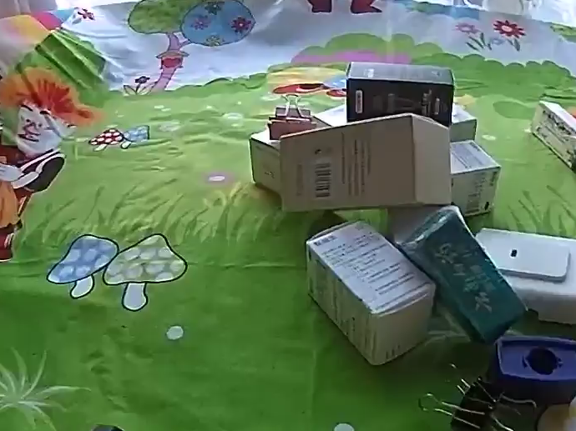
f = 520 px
Would a person facing the camera need to reach to their left to get the green cartoon cloth seen at x=192, y=373? -> no
If the black binder clip had to be moved to sit on the centre marker, should it go right or left? -> left
